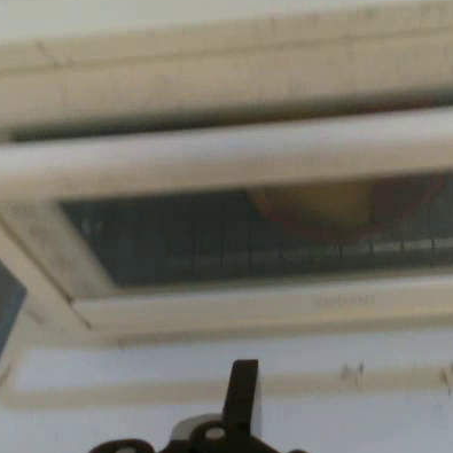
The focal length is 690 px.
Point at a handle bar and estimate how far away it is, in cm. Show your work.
Location: (284, 149)
Edge pixels: (286, 124), (291, 183)
Apparent size = sqrt((291 - 286)^2 + (183 - 124)^2) = 59 px
Real size ≈ 2.5 cm
Depth = focal length * real size / apparent size = 690 * 2.5 / 59 = 29.2 cm
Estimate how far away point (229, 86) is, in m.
0.312
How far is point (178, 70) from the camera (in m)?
0.305
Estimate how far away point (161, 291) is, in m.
0.488
